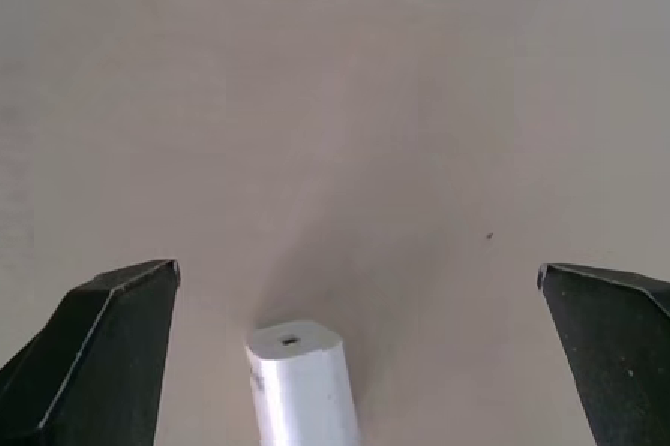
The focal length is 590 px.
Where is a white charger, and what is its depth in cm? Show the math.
Pixel: (306, 418)
Edge pixels: (260, 432), (356, 417)
Apparent size = √((356 - 260)² + (432 - 417)²) = 97 px
Physical size ≈ 2.9 cm
Distance = focal length · physical size / apparent size = 590 · 2.9 / 97 = 17.6 cm
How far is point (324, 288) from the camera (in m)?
0.198
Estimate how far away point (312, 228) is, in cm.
19.8
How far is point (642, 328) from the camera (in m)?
0.076
